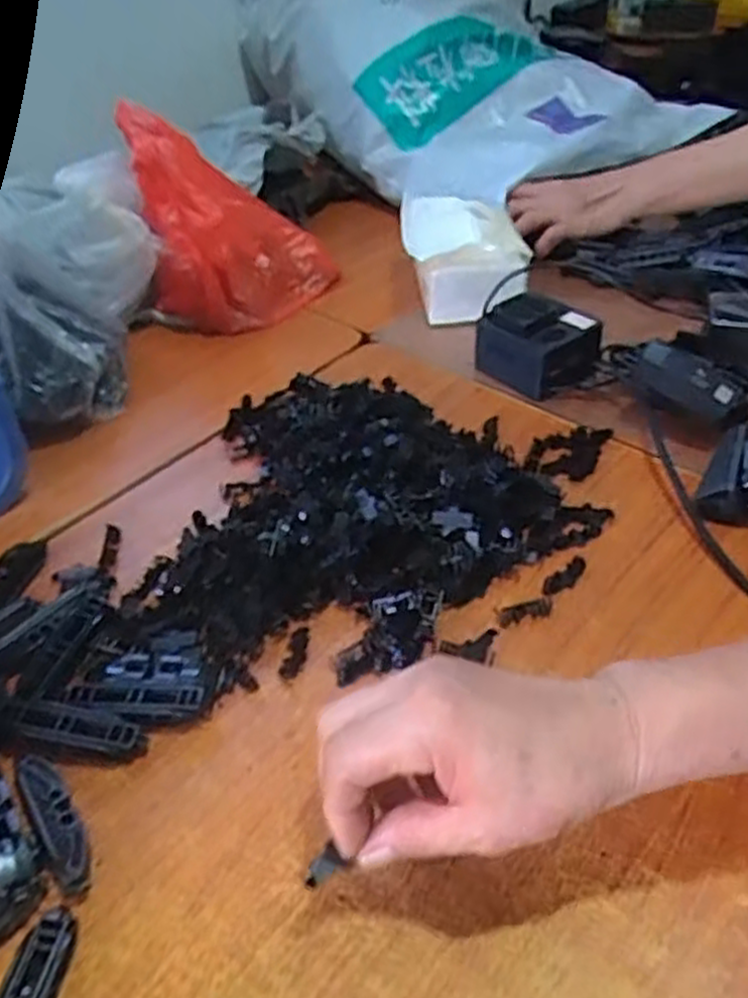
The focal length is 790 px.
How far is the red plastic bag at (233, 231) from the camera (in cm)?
72.3
